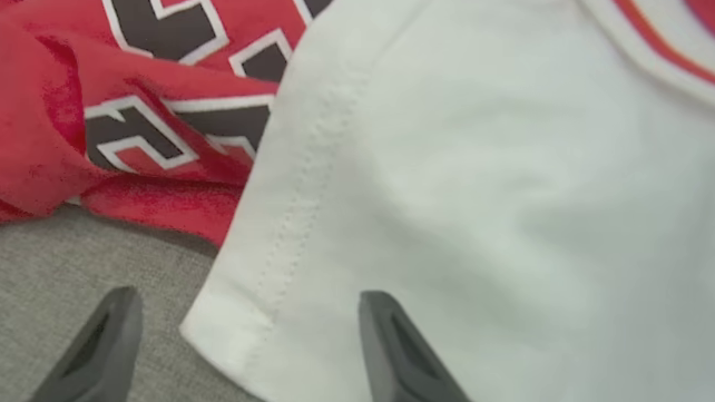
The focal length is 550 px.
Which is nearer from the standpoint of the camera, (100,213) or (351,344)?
(351,344)

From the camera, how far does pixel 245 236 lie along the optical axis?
0.123 meters

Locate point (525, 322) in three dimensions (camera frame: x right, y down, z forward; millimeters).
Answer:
(29, 22, 105)

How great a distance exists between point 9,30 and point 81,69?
0.029 m

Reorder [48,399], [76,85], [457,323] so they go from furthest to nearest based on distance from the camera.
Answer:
[76,85], [457,323], [48,399]

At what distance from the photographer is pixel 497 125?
116mm

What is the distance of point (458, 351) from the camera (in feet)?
0.354

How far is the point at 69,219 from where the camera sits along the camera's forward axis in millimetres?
146

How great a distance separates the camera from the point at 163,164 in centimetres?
13.3

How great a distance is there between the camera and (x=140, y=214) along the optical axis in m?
0.138

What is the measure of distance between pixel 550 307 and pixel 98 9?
0.145 meters

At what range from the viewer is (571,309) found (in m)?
0.104

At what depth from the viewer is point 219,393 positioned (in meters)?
0.116

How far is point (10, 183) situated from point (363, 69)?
0.093m

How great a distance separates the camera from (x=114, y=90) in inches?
4.97

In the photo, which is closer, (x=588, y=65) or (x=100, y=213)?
(x=588, y=65)

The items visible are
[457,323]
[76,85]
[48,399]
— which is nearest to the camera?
[48,399]

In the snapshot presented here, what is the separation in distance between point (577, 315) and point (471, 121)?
0.132ft

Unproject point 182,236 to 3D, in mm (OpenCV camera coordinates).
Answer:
(-47, 9, 144)

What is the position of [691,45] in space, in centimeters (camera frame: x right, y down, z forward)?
(6.1, -2.9, 12.2)

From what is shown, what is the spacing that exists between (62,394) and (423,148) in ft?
0.261

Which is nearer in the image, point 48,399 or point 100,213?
point 48,399

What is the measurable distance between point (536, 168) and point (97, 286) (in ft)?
0.342
